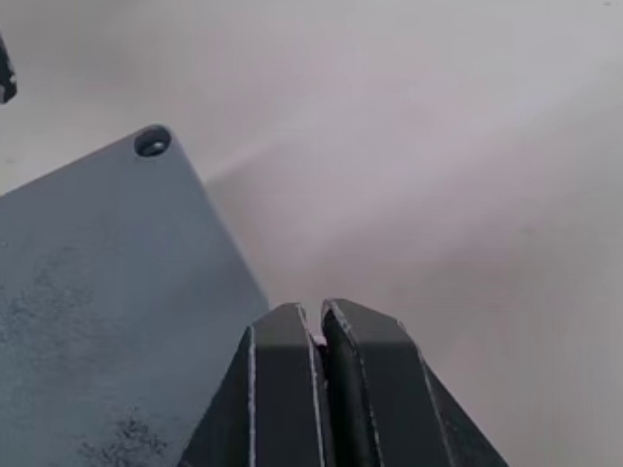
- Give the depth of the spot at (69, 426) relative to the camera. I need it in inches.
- Approx. 4.7 inches.
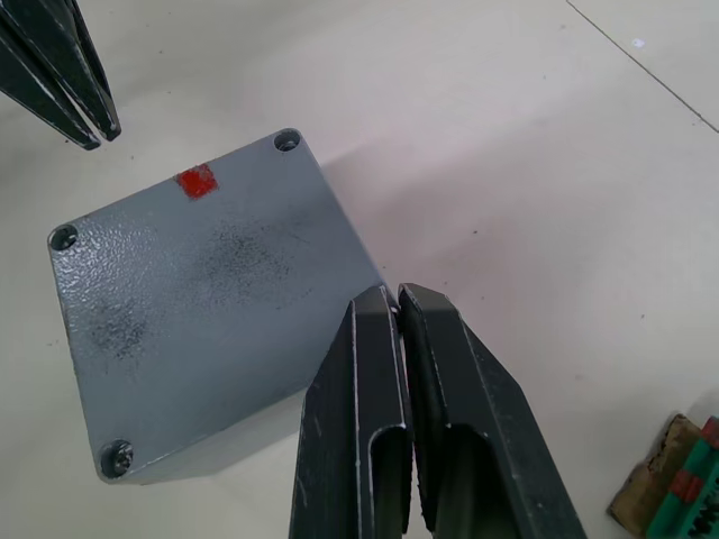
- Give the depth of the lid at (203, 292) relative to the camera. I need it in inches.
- Approx. 4.4 inches.
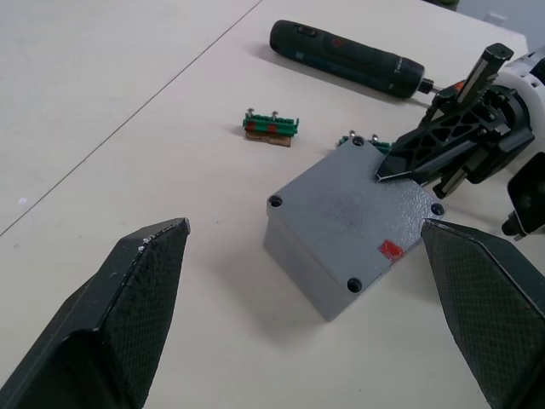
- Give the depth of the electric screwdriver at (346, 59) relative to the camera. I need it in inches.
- Approx. 14.2 inches.
